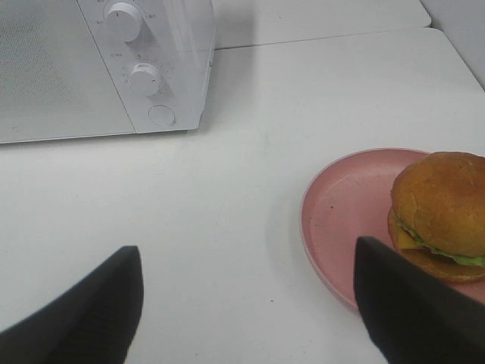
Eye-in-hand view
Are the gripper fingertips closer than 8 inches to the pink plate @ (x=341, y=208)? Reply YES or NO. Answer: NO
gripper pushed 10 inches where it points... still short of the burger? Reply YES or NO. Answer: NO
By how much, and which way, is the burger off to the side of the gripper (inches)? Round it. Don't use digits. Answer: seven inches right
